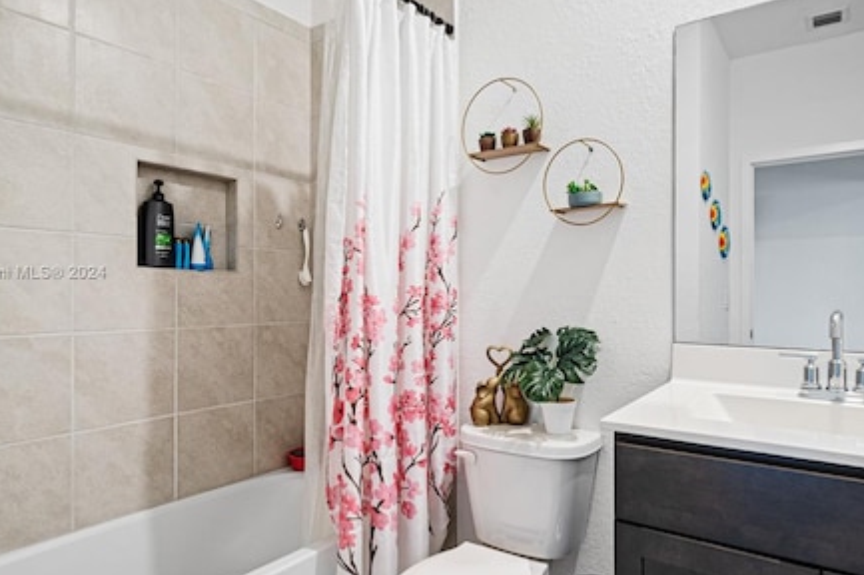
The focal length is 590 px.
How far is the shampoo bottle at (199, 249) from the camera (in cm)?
216.4
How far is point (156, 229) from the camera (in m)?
2.025
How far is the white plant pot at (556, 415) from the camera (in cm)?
174.0
